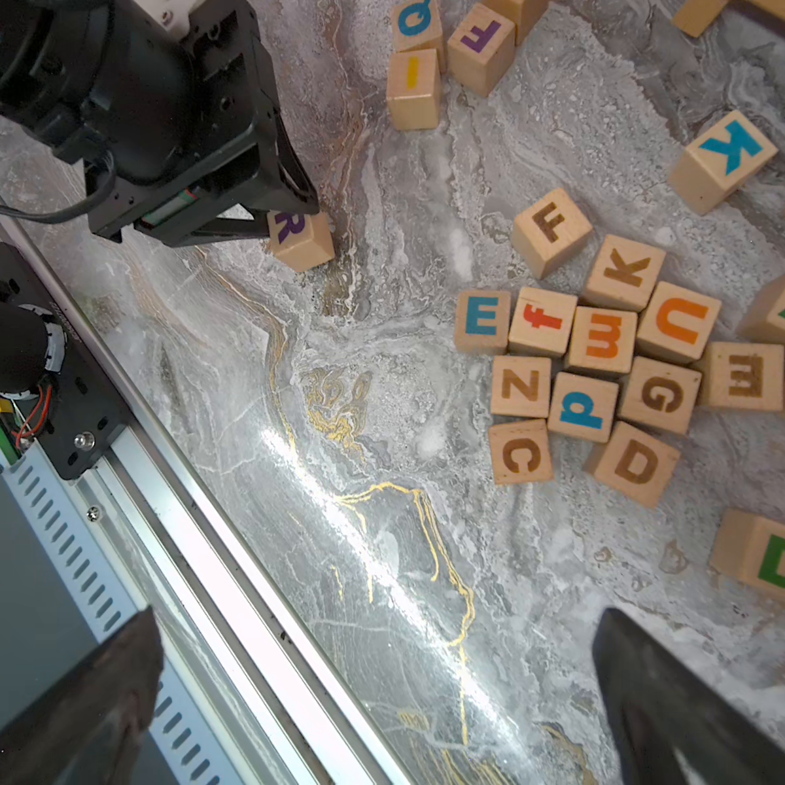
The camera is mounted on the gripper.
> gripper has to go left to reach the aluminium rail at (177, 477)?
yes
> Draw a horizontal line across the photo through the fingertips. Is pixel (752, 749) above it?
No.
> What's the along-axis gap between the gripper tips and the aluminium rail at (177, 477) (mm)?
That'd be 192 millimetres.
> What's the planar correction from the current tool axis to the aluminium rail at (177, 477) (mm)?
It's 140 millimetres to the left and 109 millimetres down.
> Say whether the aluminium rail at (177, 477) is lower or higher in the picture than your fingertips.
The aluminium rail at (177, 477) is higher in the picture.
